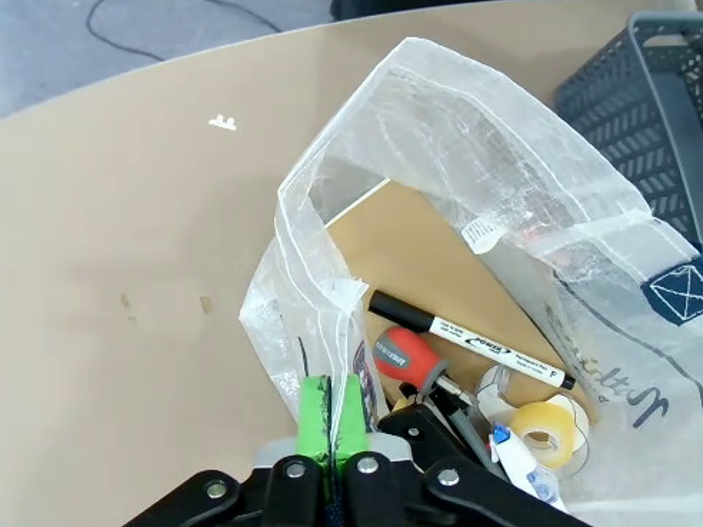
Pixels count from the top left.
i need the depth for the yellow tape roll seen at 543,426 About 0.288 meters
Compute the depth of the black marker seen at 472,340 in camera coordinates. About 0.271 meters
How far from the camera would you say the spot at pixel 89,52 is? About 1.196 meters
I'd like the distance from the camera to the spot at pixel 42,272. About 0.338 meters
nearer the camera? the spot at pixel 156,330 or the spot at pixel 410,383 The spot at pixel 410,383
More than 0.1 meters between the camera and the spot at pixel 79,484? Yep
Please report the distance between the lens and the spot at pixel 237,227. About 0.371 meters
